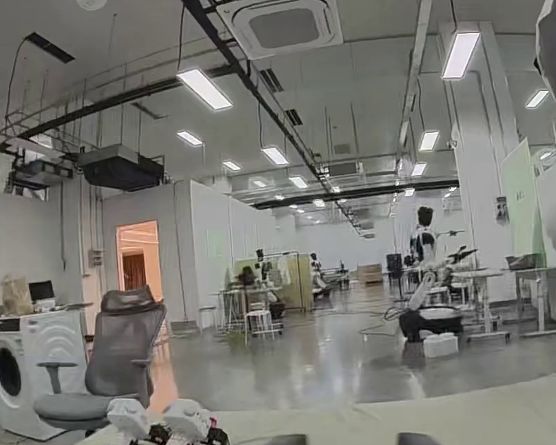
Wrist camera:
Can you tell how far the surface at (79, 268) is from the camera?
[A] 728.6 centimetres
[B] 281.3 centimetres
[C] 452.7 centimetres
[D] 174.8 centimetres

A

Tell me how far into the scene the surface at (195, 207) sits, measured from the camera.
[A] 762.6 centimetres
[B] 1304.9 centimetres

A

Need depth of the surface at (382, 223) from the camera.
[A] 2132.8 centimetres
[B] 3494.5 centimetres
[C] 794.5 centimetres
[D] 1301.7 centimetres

C

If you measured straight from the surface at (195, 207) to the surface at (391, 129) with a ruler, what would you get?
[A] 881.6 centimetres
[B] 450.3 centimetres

B

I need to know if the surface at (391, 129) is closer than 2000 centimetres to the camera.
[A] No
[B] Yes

B

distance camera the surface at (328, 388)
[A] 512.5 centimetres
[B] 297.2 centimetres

B

